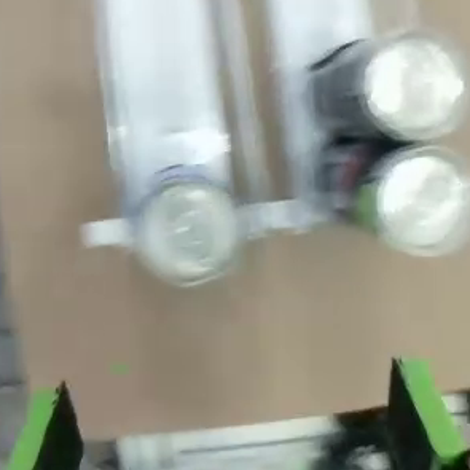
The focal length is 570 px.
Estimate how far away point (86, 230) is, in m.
0.40
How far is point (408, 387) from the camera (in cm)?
12.2
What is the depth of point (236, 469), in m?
0.58
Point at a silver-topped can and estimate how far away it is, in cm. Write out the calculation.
Location: (413, 195)
Edges: (393, 247), (402, 147)
Apparent span = √((402 − 393)² + (247 − 147)²) = 100 px
Actual span ≈ 4.9 cm
Depth = focal length × actual span / apparent span = 570 × 4.9 / 100 = 27.9 cm
